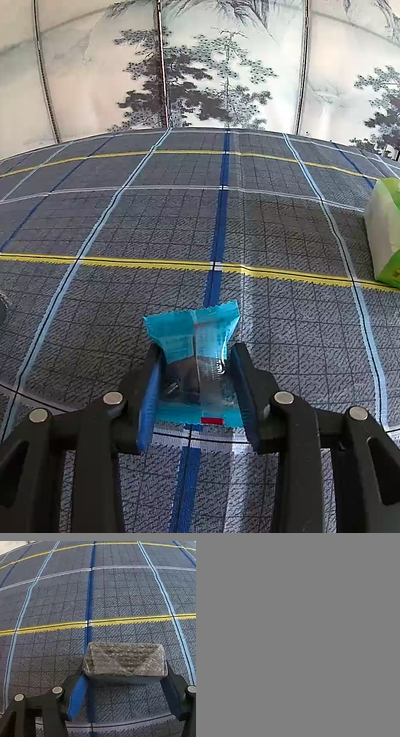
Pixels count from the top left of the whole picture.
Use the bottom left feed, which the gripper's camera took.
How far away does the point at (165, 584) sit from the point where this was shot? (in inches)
around 6.9 in
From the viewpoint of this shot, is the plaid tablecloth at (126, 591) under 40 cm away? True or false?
true
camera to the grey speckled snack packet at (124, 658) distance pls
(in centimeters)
around 9.8 cm
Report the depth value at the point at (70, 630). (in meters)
around 0.155 m
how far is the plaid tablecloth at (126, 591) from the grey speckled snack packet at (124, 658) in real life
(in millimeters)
around 111 mm
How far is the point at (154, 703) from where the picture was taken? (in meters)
around 0.108 m
